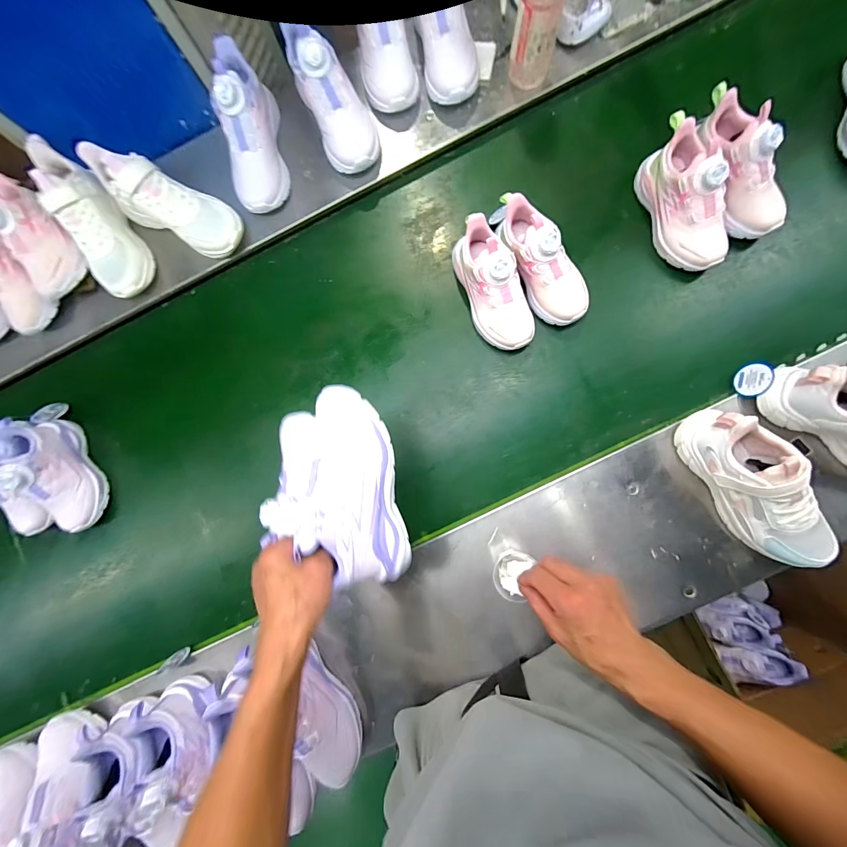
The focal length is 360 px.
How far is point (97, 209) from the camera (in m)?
0.513
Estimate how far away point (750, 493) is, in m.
0.415
